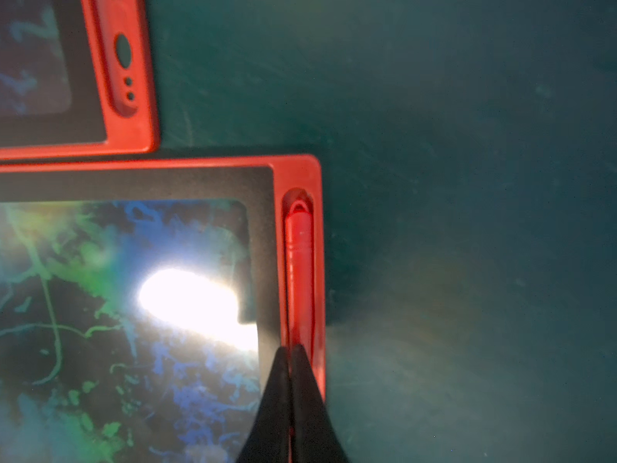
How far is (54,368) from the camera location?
0.317 feet

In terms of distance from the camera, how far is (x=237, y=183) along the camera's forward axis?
0.078m

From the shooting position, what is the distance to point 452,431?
0.117 meters

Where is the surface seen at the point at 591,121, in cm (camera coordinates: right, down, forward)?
(8.3, -3.1, 8.3)

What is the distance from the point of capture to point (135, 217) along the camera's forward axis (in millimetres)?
80

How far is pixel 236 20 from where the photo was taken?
2.77 inches

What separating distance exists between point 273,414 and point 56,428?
10.9cm

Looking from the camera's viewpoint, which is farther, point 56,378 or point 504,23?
point 56,378

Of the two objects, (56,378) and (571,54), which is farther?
(56,378)

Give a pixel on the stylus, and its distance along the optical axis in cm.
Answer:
(299,272), 8.3 cm

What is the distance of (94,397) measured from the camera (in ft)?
0.331

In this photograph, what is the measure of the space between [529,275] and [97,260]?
0.149 metres

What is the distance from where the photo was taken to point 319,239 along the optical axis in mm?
84

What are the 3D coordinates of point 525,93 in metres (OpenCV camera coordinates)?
(0.063, -0.038, 0.080)

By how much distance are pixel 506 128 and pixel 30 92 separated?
14.3cm

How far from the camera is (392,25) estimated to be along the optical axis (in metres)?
0.073

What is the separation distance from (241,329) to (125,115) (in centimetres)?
7.5
